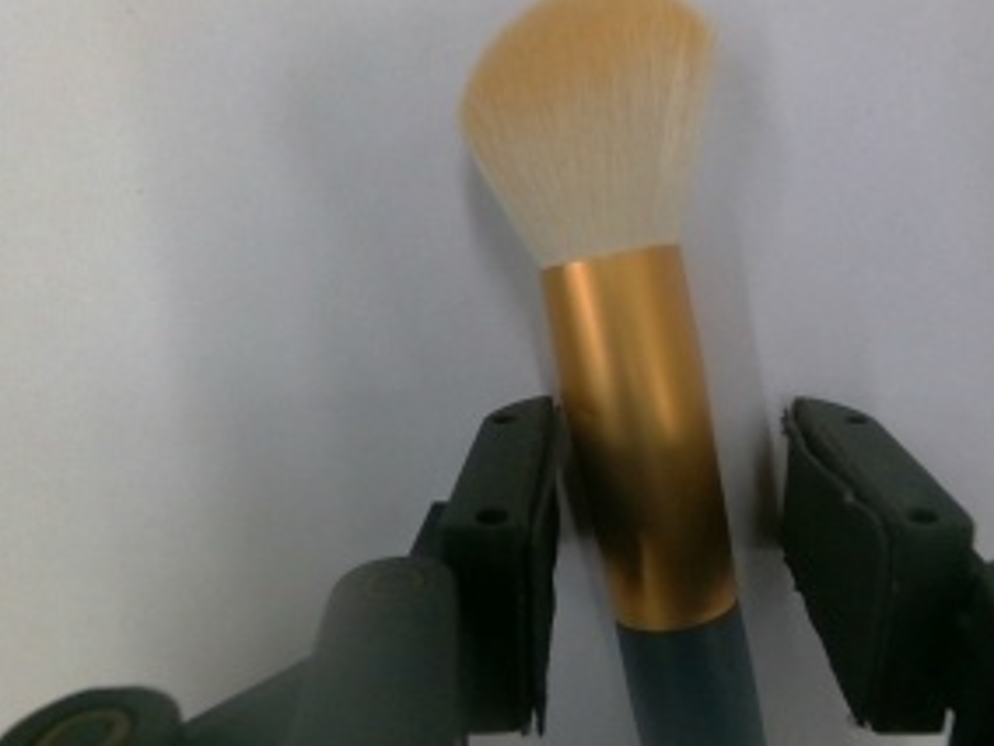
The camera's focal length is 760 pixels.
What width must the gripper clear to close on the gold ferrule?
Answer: 0.015 meters
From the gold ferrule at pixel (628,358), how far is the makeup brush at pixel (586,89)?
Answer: 0.028 meters
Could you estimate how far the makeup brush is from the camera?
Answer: 0.077 meters
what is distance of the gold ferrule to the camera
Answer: 0.078 meters
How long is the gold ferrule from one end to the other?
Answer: 0.042 meters
